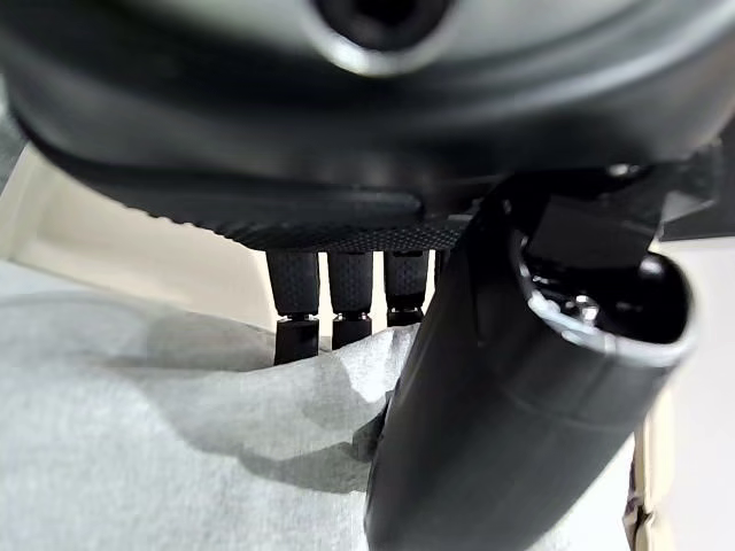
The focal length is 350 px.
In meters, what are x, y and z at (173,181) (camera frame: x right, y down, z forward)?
(-0.039, -0.020, 0.064)

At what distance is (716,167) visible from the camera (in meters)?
0.06

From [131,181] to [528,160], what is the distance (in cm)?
7.2

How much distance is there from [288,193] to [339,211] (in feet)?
0.04

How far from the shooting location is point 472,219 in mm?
77

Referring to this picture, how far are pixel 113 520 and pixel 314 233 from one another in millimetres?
116

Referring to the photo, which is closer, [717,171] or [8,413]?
[717,171]

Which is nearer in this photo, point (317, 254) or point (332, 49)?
point (332, 49)

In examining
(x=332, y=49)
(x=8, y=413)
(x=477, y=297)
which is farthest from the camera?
(x=8, y=413)

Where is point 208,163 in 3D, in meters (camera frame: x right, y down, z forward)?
(-0.031, -0.022, 0.060)

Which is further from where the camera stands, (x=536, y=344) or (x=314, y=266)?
(x=314, y=266)

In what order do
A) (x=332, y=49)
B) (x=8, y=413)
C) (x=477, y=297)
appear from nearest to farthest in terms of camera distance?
(x=332, y=49)
(x=477, y=297)
(x=8, y=413)

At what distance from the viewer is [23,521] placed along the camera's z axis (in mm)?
104

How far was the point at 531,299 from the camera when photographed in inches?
2.54

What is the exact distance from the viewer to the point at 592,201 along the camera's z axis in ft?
0.22

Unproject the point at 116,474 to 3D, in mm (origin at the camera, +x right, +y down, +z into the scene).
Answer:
(-91, 63, 117)

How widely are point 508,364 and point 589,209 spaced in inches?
1.33

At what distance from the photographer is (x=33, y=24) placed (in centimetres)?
4.2

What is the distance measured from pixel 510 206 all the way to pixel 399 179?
0.93 inches

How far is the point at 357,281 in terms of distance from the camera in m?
0.12

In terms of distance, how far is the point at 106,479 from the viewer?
0.12 metres

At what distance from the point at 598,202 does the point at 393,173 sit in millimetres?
39

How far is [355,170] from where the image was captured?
61mm
